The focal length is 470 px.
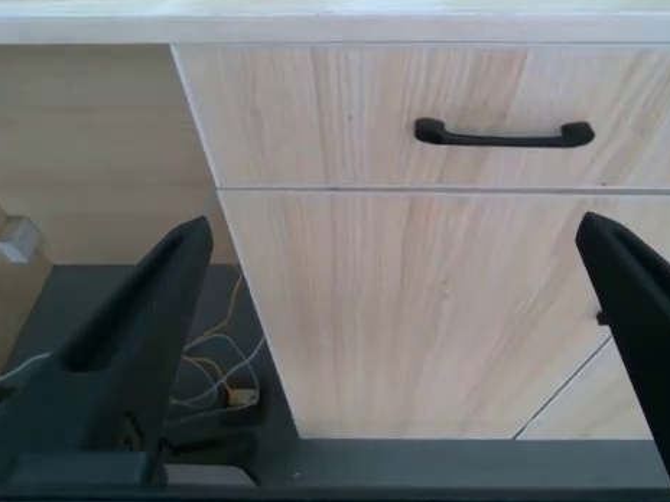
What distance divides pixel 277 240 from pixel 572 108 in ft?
0.956

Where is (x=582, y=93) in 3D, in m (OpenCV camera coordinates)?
(0.175, -0.112, 0.322)

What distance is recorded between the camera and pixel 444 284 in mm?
564

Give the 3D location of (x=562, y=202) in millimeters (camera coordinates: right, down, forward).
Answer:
(214, -45, 429)

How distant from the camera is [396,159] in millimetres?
382

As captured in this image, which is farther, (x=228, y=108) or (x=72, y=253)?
(x=72, y=253)

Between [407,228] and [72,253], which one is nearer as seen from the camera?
[407,228]

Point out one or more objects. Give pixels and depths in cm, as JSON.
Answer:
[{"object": "drawer fronts", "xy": [483, 120], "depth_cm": 34.4}]

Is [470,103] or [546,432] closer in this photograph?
[470,103]

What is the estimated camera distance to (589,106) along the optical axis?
1.087ft

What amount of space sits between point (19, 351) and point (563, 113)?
1.321 meters

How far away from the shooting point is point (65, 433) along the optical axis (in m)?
0.065

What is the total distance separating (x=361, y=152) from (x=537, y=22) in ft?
0.499

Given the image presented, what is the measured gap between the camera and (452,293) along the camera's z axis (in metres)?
0.575

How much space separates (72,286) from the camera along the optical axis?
50.51 inches

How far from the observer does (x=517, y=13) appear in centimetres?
28.5

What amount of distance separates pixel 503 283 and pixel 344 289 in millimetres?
192

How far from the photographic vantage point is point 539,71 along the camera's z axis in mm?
308
